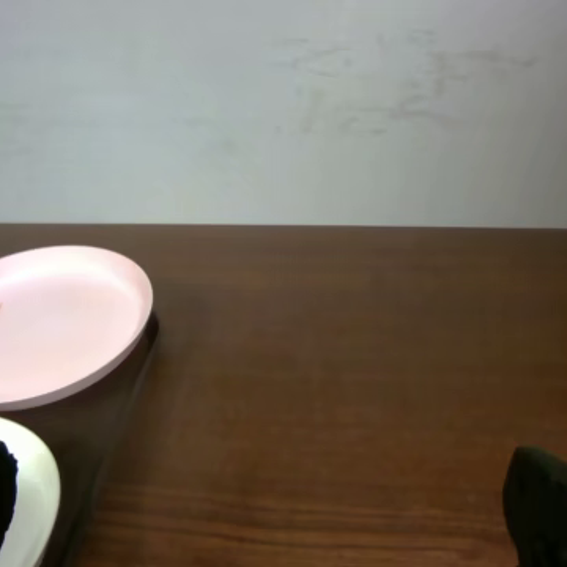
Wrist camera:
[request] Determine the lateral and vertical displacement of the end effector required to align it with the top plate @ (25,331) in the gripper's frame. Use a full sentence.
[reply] The alignment correction needed for the top plate @ (25,331) in the gripper's own frame is 19.2 cm to the left and 14.0 cm down.
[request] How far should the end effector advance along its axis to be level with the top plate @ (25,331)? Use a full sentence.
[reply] The gripper's remaining advance to be level with the top plate @ (25,331) is 29.0 cm.
